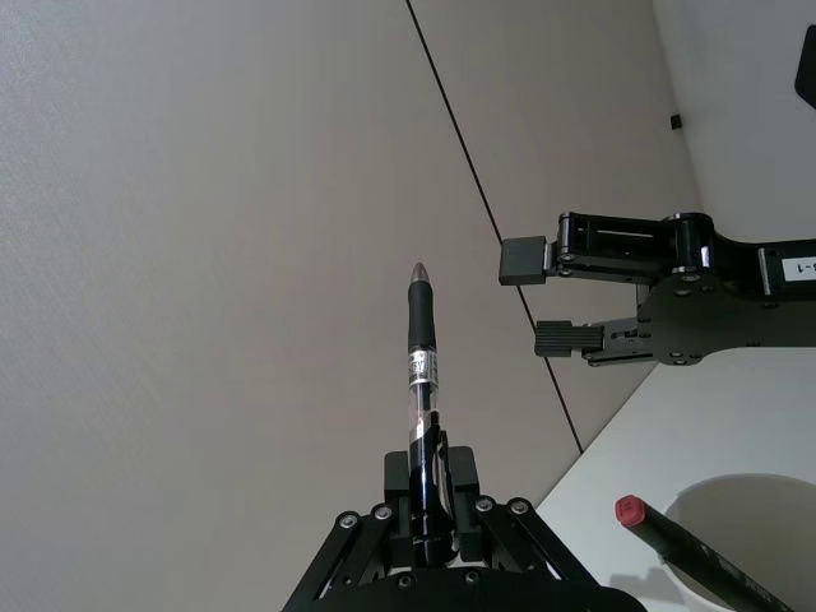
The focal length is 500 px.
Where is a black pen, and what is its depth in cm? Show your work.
Pixel: (672, 542)
Edges: (689, 577), (710, 548)
Apparent span = √((710 − 689)² + (577 − 548)²) = 36 px
Actual span ≈ 1.7 cm
Distance = focal length × actual span / apparent span = 500 × 1.7 / 36 = 23.6 cm
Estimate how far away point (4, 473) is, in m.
0.248
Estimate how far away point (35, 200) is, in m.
0.264
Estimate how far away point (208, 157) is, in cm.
32.1
